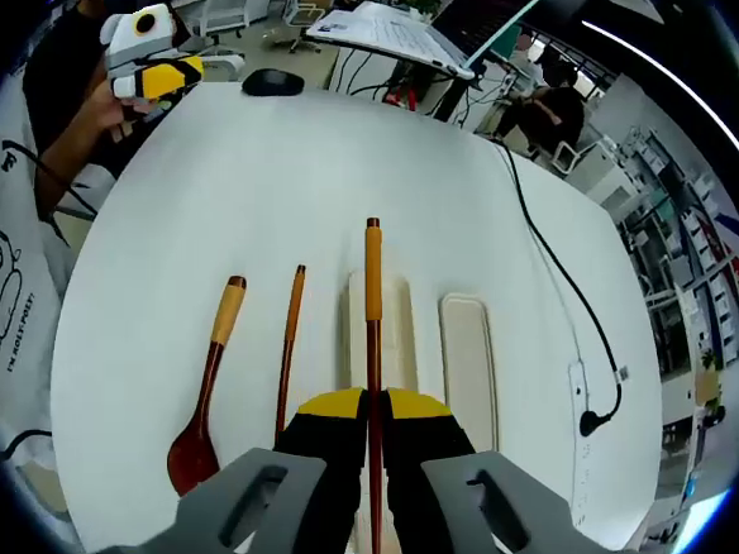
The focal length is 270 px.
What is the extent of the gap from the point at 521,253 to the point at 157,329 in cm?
41.0

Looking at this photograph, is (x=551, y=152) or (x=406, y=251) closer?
(x=406, y=251)

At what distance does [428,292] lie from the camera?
243 mm

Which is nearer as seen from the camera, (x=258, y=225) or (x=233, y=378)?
(x=233, y=378)

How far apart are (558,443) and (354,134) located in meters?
0.470

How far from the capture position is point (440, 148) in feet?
1.227

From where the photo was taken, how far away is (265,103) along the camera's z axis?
1.010 ft

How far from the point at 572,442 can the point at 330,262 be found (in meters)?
0.360

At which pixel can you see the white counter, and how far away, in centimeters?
(291,168), 26.3 centimeters

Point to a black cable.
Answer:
(565, 272)

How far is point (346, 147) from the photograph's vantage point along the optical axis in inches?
11.99

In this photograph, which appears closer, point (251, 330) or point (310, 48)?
point (251, 330)

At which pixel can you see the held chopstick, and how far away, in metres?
(372, 344), 0.132 metres

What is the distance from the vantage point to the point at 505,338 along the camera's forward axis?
0.248 metres

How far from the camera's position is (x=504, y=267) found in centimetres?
29.4

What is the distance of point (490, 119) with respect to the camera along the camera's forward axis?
1960mm

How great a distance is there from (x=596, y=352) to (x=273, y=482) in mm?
453

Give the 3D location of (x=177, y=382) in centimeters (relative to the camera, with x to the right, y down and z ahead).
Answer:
(-13.8, 7.7, 14.4)

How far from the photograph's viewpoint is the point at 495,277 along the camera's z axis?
281 mm

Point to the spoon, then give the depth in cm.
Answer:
[208,390], 14.6 cm

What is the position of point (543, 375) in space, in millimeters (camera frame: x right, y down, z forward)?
(196, 114, 242)
